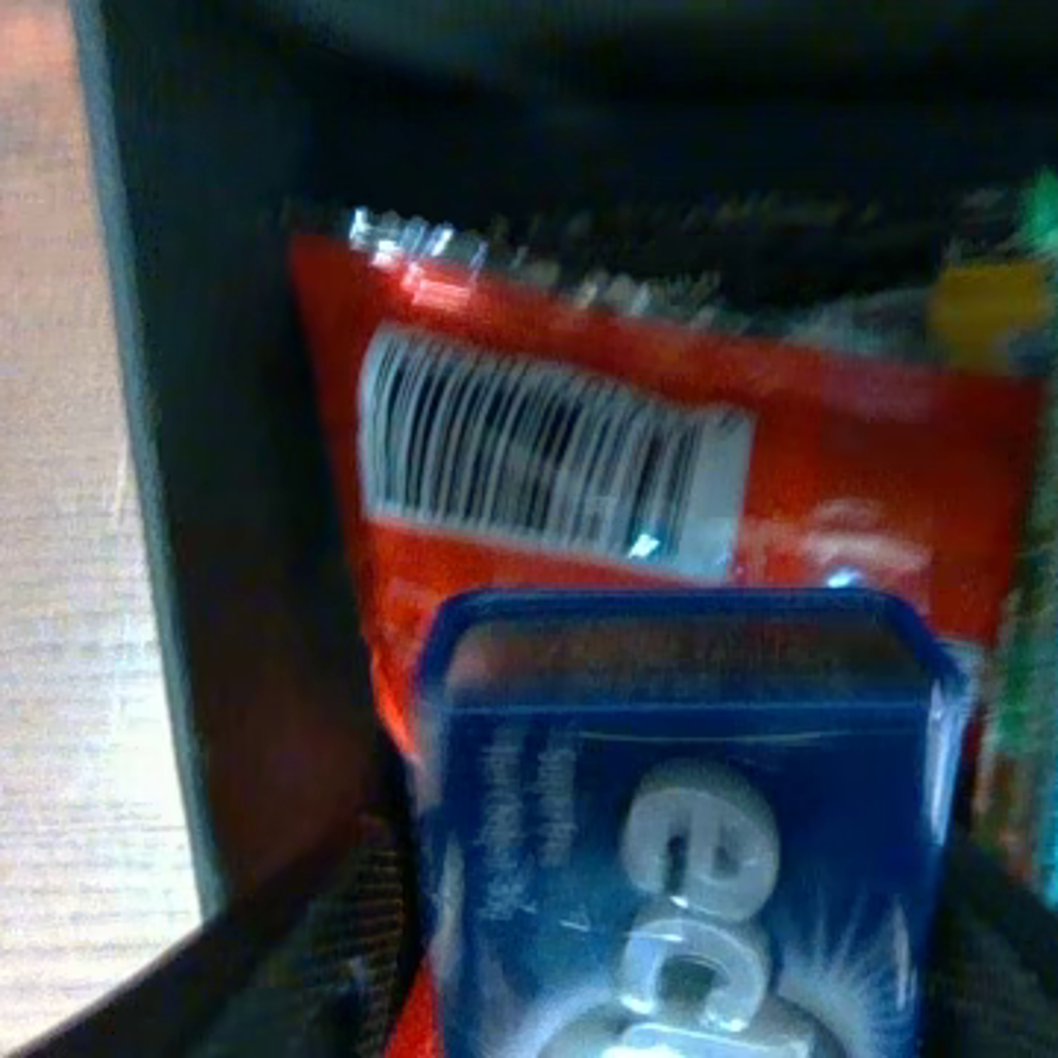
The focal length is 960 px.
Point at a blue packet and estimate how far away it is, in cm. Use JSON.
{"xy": [686, 768], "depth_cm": 7.8}
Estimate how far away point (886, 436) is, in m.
0.108
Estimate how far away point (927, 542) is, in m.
0.109
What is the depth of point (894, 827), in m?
0.078
